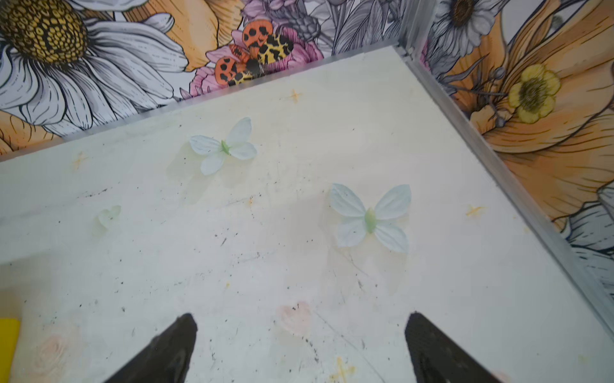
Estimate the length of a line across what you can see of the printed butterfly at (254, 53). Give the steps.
Real size ≈ 12.2 cm
Opposite edges: (227, 84), (273, 33)
Size in pixels = √((273 - 227)² + (84 - 33)²) = 69 px
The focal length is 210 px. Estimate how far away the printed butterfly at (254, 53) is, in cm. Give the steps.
Depth = focal length × real size / size in pixels = 210 × 12.2 / 69 = 37.1 cm
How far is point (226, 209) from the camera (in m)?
0.292
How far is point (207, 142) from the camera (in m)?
0.344
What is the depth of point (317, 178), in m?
0.297
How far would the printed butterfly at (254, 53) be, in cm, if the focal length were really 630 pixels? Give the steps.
Depth = focal length × real size / size in pixels = 630 × 12.2 / 69 = 111.4 cm
